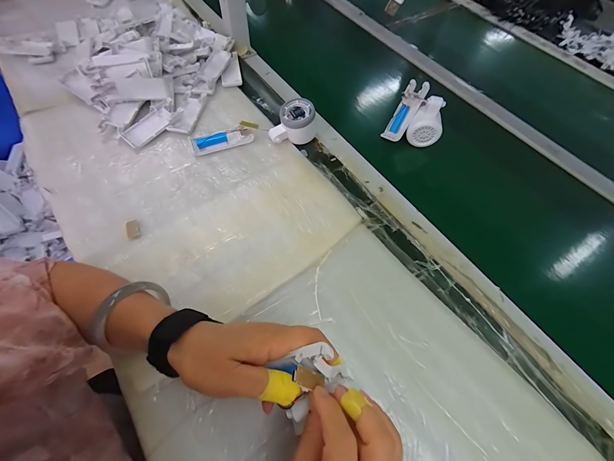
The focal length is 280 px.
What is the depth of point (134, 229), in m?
0.385
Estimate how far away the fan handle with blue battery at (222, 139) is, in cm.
47.7
